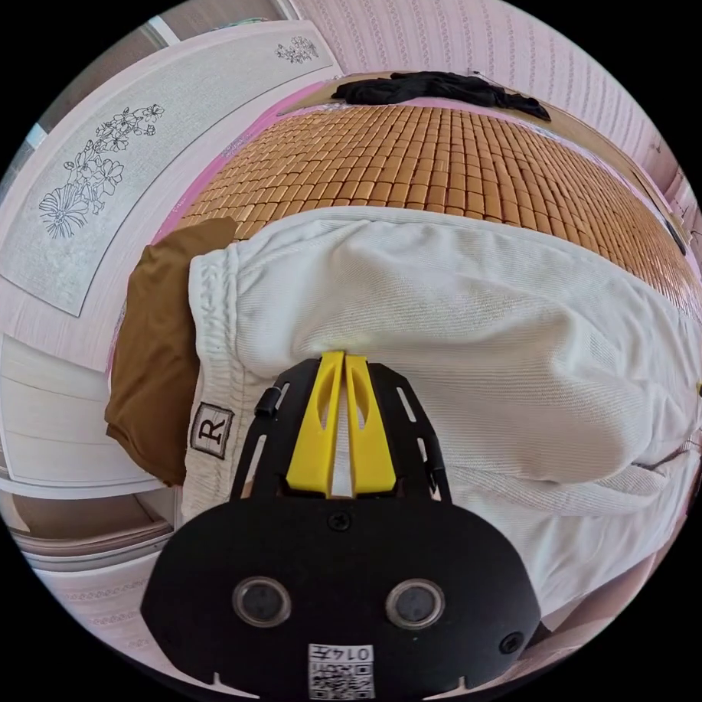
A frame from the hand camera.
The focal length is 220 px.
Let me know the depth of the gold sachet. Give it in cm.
The camera can't see the gold sachet from here.
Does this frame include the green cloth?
Nope.
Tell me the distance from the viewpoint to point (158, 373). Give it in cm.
Point (158, 373) sits about 20cm away.
